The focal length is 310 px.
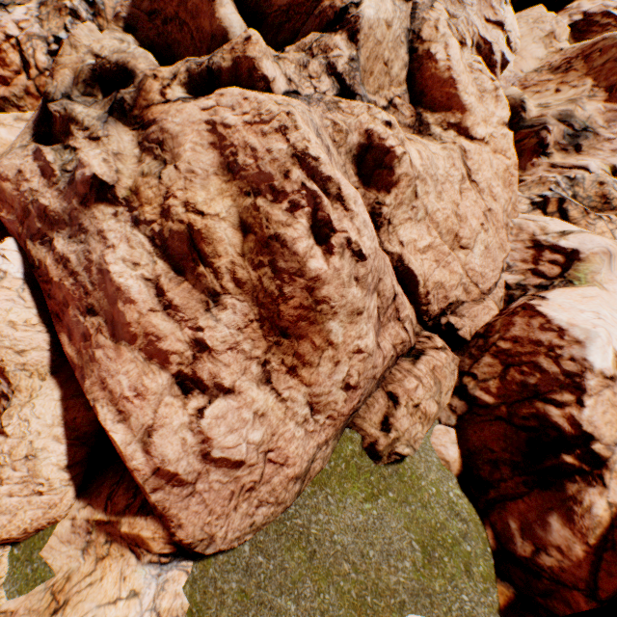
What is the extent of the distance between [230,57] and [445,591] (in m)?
10.3

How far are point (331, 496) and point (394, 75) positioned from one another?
958cm

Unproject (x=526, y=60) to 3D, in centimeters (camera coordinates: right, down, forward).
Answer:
(1047, -1190, 1479)

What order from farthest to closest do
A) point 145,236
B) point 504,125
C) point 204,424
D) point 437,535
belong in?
1. point 504,125
2. point 437,535
3. point 145,236
4. point 204,424

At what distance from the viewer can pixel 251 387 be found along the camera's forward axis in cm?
491

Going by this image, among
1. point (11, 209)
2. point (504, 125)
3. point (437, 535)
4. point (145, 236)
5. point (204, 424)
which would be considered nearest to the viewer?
point (204, 424)

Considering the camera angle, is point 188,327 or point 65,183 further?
point 65,183

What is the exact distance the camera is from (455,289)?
289 inches

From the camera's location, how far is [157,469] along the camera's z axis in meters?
4.75

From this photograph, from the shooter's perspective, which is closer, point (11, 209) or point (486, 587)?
point (486, 587)

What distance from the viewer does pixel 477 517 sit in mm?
5797

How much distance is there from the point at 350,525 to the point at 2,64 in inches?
2696

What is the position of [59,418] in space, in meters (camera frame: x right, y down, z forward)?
(-4.54, 2.01, 5.62)

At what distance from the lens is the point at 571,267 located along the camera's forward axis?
8.00 m

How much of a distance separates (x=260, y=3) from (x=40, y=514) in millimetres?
11889

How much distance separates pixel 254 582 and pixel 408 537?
2721 mm

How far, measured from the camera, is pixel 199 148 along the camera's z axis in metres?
5.30

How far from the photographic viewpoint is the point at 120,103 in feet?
20.1

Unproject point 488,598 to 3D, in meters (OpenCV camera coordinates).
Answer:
(3.00, 4.83, 5.14)

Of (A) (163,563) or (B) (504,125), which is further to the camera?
(B) (504,125)

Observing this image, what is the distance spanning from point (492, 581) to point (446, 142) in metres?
9.43

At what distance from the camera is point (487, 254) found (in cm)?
824

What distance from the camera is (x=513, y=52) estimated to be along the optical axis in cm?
1484
